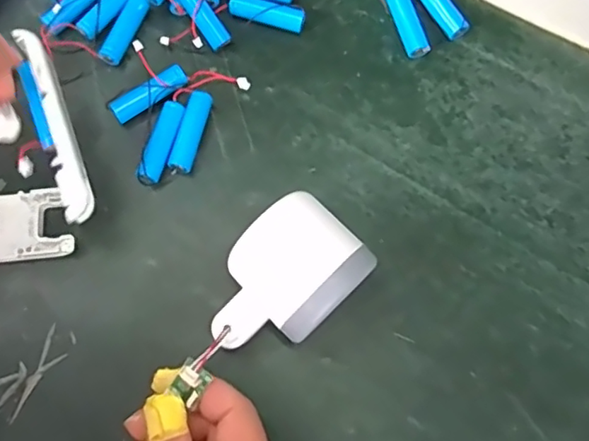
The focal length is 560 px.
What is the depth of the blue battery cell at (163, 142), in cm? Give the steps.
Edge pixels: (174, 101), (145, 185)
Physical size ≈ 5.4 cm
Apparent size = sqrt((174 - 145)^2 + (185 - 101)^2) = 89 px
Depth = focal length * physical size / apparent size = 560 * 5.4 / 89 = 34.0 cm
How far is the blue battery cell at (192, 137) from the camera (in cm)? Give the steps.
Edge pixels: (203, 91), (177, 172)
Physical size ≈ 5.2 cm
Apparent size = sqrt((203 - 177)^2 + (172 - 91)^2) = 85 px
Depth = focal length * physical size / apparent size = 560 * 5.2 / 85 = 34.3 cm
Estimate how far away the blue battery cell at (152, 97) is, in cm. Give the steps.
Edge pixels: (113, 115), (184, 71)
Physical size ≈ 5.2 cm
Apparent size = sqrt((184 - 113)^2 + (115 - 71)^2) = 84 px
Depth = focal length * physical size / apparent size = 560 * 5.2 / 84 = 34.7 cm
